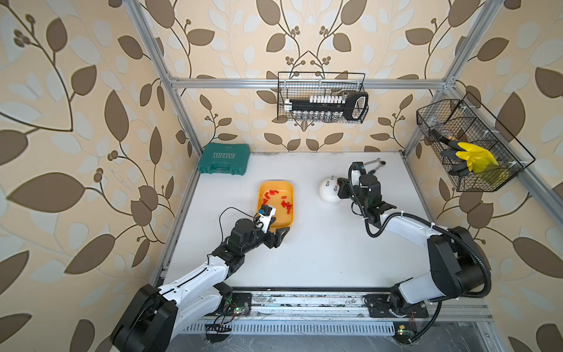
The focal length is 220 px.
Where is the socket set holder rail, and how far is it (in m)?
(352, 105), 0.853 m
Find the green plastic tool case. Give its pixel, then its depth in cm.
(234, 159), 114.0 cm
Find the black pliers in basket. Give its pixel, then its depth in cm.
(460, 168), 65.0 cm
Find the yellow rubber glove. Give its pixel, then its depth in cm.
(477, 159), 69.9 cm
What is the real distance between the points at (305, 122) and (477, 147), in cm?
69.4
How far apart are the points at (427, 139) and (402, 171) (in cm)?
34.1
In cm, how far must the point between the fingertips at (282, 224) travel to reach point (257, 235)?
13.2
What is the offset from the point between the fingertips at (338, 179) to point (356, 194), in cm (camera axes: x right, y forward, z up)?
3.3, -13.2, -5.2
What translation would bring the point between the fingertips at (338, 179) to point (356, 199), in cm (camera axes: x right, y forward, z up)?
3.1, -14.6, -6.7
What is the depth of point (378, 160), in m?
1.191
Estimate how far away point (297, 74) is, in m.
0.924
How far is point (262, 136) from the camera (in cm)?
118.6
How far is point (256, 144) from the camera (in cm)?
122.6
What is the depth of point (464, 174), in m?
0.642
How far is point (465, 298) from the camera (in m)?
0.778
